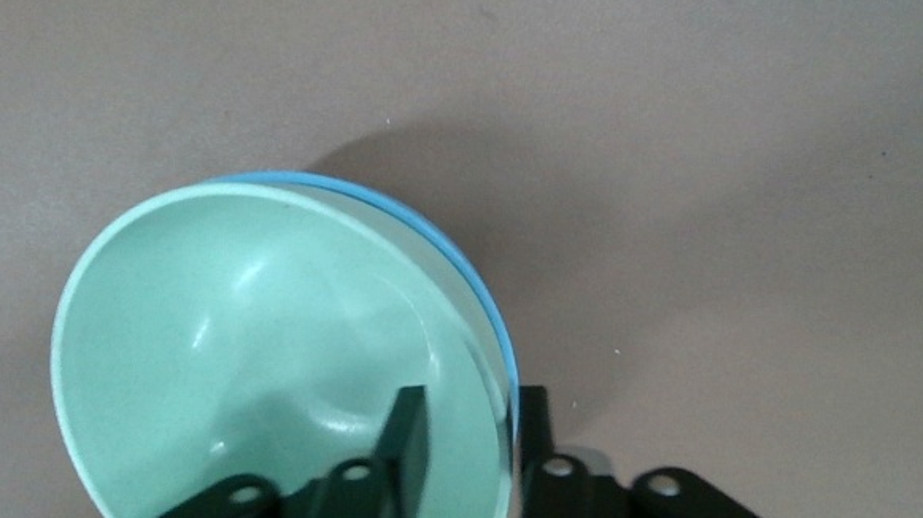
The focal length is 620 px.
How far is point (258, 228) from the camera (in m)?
0.187
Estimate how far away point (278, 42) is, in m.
0.208
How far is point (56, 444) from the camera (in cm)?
23.3
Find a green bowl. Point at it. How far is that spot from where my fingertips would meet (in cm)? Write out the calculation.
Where the fingertips would meet: pixel (471, 420), depth ≈ 16.4 cm
Green bowl: pixel (242, 329), depth ≈ 19.6 cm
Ahead = object depth - fingertip depth = 19.6 - 16.4 = 3.2 cm
Right of the fingertips ≈ -7.6 cm
Down from the fingertips ≈ -1.7 cm
Total distance = sqrt(ahead^2 + right^2 + down^2) = sqrt(3.2^2 + (-7.6)^2 + (-1.7)^2) = 8.4 cm
